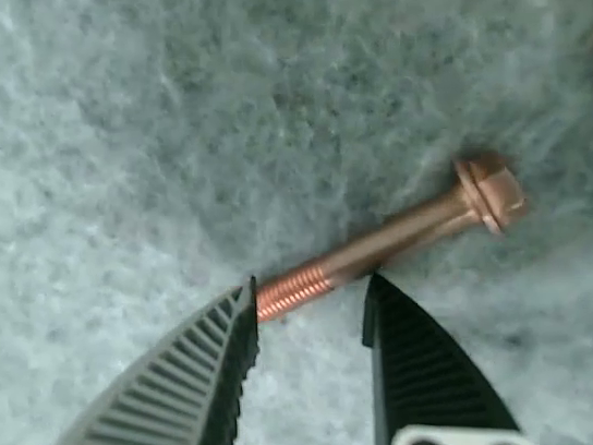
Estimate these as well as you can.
Is pixel (x=222, y=423) at a shallower depth than the copper bolt at (x=400, y=231)?
=> Yes
how about pixel (x=133, y=118), is it farther than 11 centimeters from the camera
=> Yes
Has pixel (x=254, y=299) got more than 20 centimeters of space between it and the camera?
=> No
Which is nearer to us in this shot, pixel (x=26, y=324) or pixel (x=118, y=441)? Use a full sentence.
=> In the comparison between pixel (x=26, y=324) and pixel (x=118, y=441), the closer to the camera is pixel (x=118, y=441).
Give the depth of pixel (x=98, y=334) relative to the camera. Answer in centimetres. Use a full sentence.
=> In this image, the depth of pixel (x=98, y=334) is roughly 16.8 centimeters.
